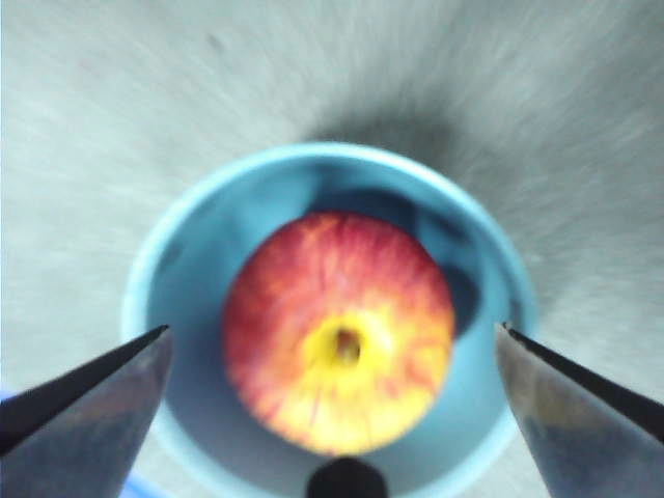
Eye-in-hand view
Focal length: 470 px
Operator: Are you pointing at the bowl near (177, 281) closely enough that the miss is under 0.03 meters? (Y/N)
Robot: N
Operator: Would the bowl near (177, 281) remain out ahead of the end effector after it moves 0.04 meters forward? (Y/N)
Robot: N
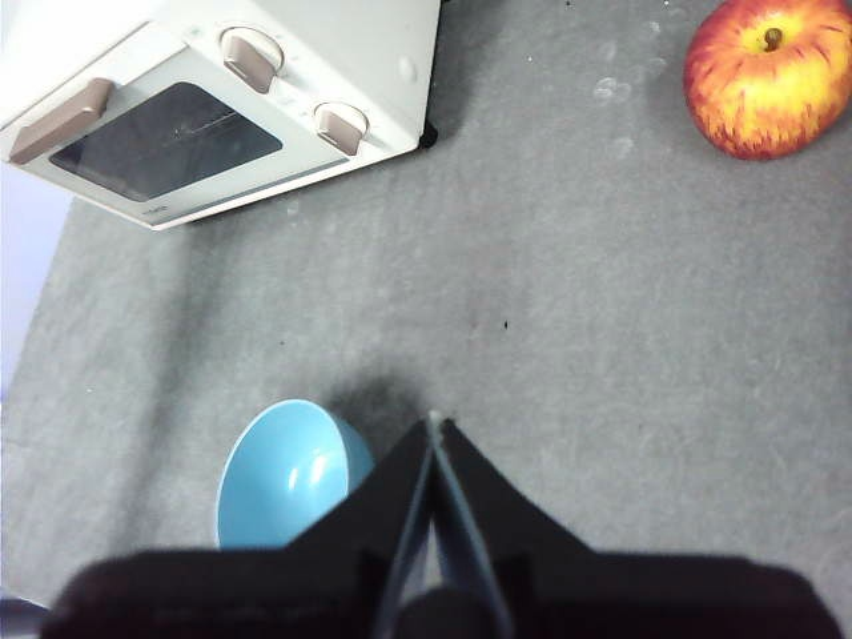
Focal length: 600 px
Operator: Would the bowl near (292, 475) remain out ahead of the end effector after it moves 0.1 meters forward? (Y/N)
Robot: Y
